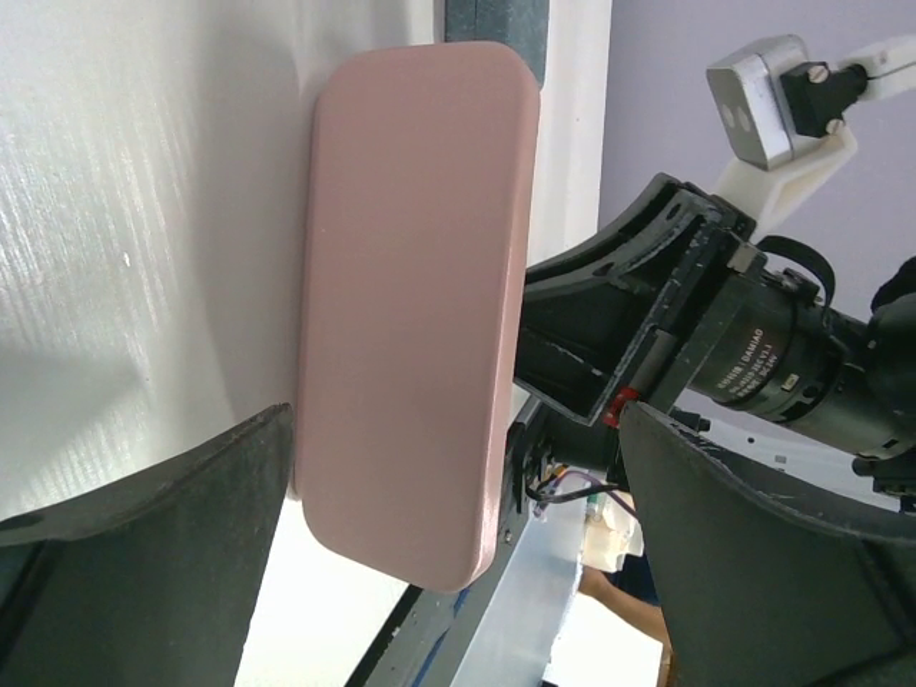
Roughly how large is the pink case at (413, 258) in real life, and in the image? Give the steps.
Real span ≈ 16.3 cm
Edges: (386, 571), (432, 46)
Apparent span = √((432 − 386)² + (571 − 46)²) = 527 px
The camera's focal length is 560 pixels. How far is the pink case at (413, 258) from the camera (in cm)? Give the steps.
Distance = focal length × real span ÷ apparent span = 560 × 16.3 ÷ 527 = 17.3 cm
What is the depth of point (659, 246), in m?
0.217
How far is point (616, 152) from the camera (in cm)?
73.1
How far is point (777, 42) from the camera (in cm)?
20.7
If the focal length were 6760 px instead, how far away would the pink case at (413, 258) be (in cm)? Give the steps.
Distance = focal length × real span ÷ apparent span = 6760 × 16.3 ÷ 527 = 209.1 cm
